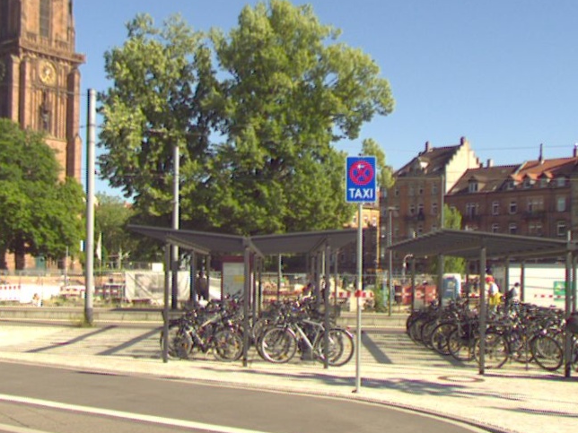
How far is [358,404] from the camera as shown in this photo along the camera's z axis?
11.3 metres

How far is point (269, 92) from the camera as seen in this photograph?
61875 millimetres

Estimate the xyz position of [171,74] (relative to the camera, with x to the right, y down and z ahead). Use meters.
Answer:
(-8.74, -10.11, 65.71)

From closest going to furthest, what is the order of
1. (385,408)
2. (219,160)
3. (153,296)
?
(385,408) → (153,296) → (219,160)

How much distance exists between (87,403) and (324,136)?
48.7 meters

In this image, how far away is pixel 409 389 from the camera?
13779mm

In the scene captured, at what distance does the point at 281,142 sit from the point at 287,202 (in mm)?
4020

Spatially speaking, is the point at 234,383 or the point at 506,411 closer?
the point at 506,411

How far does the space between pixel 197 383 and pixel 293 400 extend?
224 cm

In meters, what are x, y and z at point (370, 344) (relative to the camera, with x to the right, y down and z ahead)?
(2.00, 3.15, 22.86)

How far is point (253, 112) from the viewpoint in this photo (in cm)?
5964

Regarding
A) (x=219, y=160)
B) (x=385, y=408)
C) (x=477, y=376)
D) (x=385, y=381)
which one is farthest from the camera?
(x=219, y=160)

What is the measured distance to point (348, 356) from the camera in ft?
64.2

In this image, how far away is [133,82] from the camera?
6338 centimetres

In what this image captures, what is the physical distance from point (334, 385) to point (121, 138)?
48.5 meters

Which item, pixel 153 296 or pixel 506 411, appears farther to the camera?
pixel 153 296

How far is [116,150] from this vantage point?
6059cm

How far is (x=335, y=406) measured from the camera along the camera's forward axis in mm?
11126

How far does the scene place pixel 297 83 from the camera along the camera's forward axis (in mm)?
62650

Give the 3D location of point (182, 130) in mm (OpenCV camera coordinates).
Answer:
(-7489, -5805, 61938)

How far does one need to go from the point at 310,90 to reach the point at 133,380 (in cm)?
5268

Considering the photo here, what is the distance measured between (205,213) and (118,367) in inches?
1688

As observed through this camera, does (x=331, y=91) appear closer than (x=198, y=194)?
No
